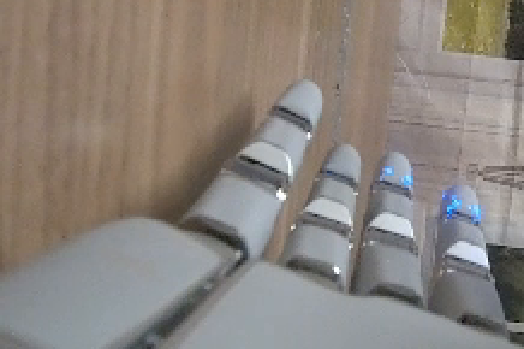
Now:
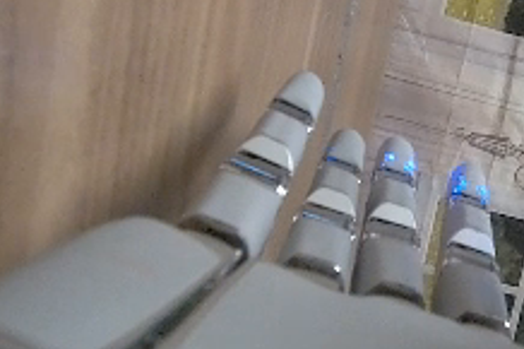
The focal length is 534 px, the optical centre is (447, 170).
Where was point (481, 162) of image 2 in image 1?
[499, 195]
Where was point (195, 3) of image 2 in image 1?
out of view
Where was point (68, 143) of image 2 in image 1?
out of view
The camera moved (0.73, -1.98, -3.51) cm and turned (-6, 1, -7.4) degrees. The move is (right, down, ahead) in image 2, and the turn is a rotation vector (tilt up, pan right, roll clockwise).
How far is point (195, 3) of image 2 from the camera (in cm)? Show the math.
Same point in image 1: out of view, so can't triangulate
Depth ≈ 15.6 cm
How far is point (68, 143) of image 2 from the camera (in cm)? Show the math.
Same point in image 1: out of view, so can't triangulate
Depth ≈ 11.7 cm
